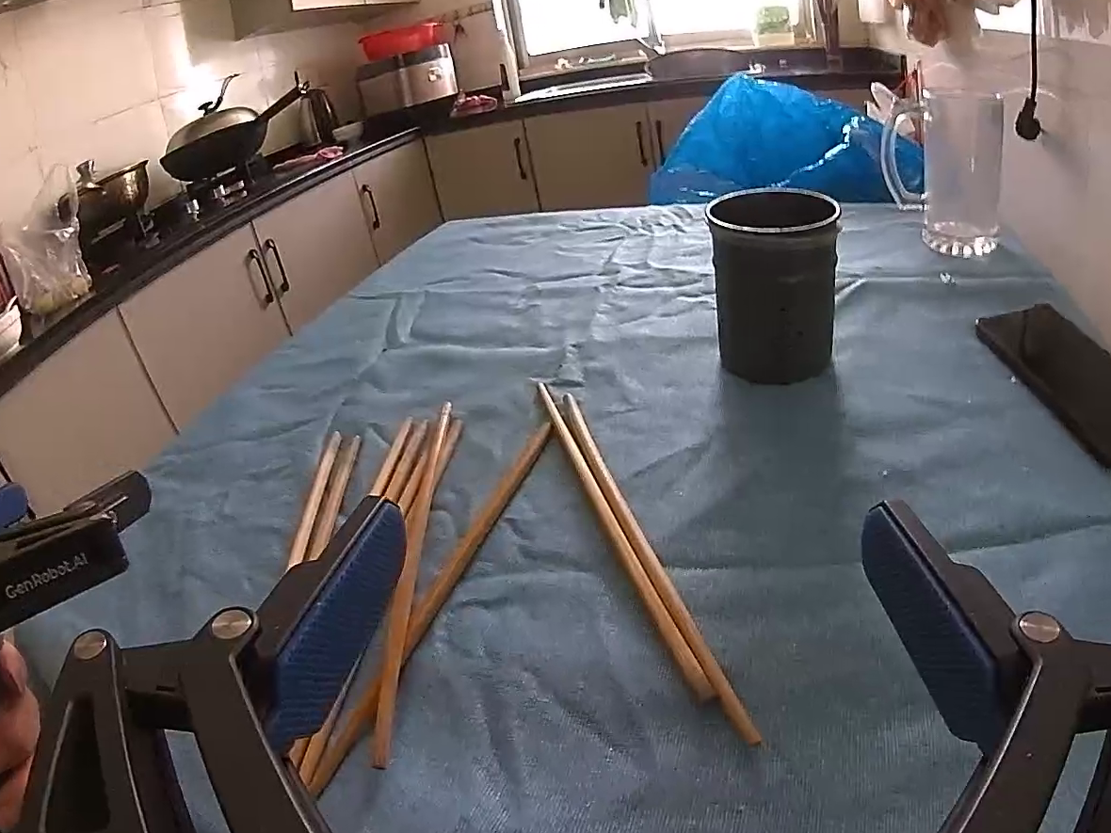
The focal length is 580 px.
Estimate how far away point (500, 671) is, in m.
0.198
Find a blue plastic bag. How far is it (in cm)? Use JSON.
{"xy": [761, 135], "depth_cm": 86.4}
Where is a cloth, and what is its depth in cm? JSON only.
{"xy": [561, 772], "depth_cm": 15.8}
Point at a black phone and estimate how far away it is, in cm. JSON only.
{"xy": [1079, 381], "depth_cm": 28.3}
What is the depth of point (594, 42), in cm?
205.5
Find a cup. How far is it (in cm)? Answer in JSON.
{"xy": [771, 236], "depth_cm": 30.2}
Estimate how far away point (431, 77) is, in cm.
160.2
